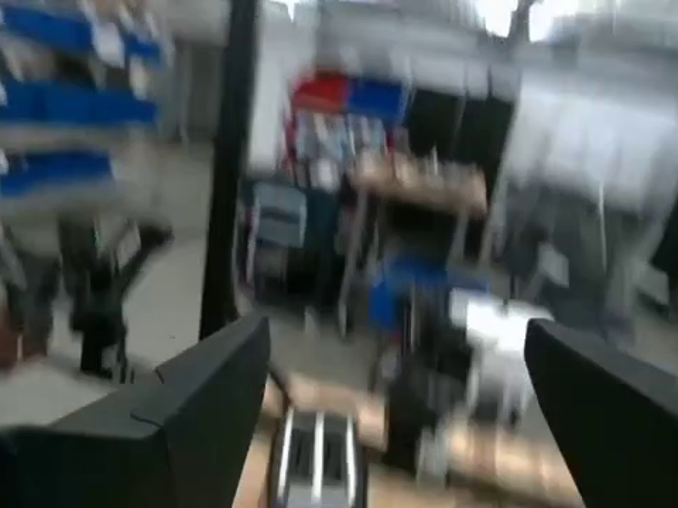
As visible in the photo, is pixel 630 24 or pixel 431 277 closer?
pixel 431 277

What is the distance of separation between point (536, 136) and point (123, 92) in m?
3.603

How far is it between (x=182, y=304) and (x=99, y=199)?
1.968 meters

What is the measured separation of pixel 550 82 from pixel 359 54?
1.719 metres

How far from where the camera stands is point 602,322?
8.047 ft

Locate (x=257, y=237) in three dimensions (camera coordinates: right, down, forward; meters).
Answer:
(-0.486, -0.098, 2.792)

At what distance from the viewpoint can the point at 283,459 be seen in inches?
22.45

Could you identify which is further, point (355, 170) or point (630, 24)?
point (630, 24)

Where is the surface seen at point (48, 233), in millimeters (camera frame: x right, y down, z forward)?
(-2140, -151, 3453)

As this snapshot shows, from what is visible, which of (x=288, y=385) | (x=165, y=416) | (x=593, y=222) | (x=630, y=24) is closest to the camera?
(x=165, y=416)

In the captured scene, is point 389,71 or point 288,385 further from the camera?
point 389,71

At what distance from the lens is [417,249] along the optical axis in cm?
337.4

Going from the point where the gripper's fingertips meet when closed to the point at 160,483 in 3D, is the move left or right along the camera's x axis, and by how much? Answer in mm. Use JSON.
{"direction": "left", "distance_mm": 38}

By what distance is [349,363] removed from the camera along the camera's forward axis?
252.6 centimetres

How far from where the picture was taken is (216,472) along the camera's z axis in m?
0.077

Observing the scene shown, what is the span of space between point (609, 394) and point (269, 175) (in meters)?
2.588

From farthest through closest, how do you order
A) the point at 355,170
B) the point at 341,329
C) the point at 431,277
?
1. the point at 341,329
2. the point at 355,170
3. the point at 431,277

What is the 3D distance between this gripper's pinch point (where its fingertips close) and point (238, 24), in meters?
0.644

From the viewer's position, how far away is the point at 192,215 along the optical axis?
4601 millimetres

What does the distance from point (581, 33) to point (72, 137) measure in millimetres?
3966

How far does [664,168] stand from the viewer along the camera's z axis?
393.3 centimetres

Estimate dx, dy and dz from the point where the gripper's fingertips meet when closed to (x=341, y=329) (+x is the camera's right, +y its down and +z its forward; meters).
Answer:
(0.002, 0.447, 2.721)

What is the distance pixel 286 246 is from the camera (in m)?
2.754

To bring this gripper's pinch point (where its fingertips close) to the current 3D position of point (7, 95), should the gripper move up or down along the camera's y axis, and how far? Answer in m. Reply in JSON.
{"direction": "up", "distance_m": 1.047}

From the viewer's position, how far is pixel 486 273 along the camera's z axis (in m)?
3.472

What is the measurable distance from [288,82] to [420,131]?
1.435 meters

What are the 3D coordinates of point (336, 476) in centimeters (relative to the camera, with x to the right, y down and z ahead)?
(-0.2, 27.1, 55.5)
